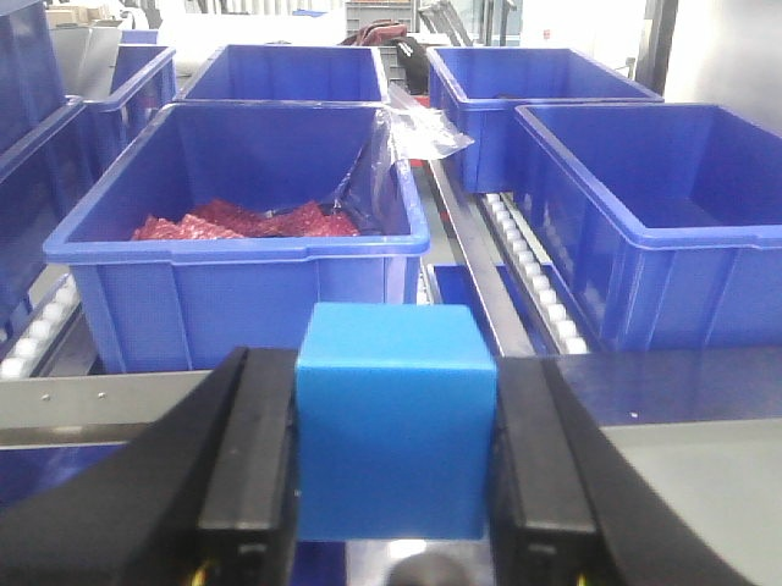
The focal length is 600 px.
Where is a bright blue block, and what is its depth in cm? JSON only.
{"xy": [396, 421], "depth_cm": 10.4}
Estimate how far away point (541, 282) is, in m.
0.816
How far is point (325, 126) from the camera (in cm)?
95.1
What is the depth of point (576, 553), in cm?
7.4
